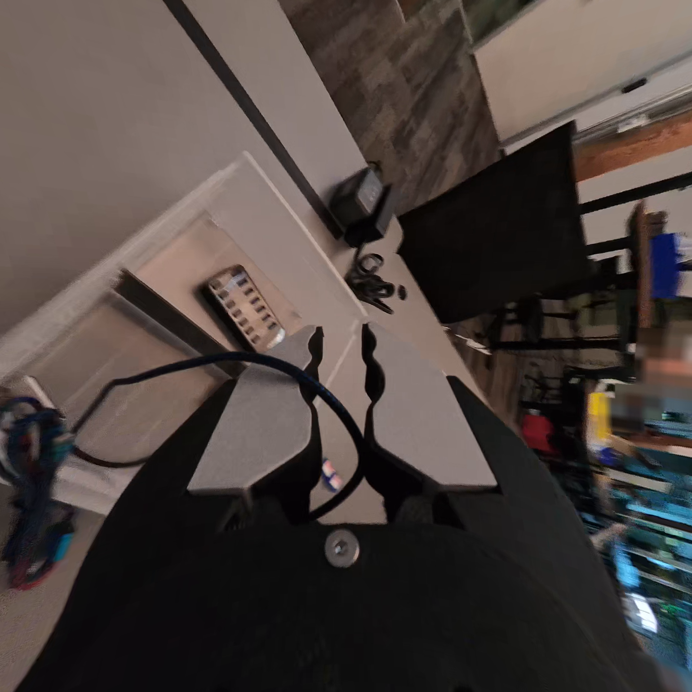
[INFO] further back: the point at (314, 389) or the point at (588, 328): the point at (588, 328)
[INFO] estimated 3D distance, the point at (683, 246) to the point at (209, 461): 7.7 ft
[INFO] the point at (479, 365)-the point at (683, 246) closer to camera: the point at (683, 246)
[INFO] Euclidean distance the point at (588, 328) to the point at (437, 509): 19.2 ft
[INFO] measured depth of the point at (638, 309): 5.6 ft
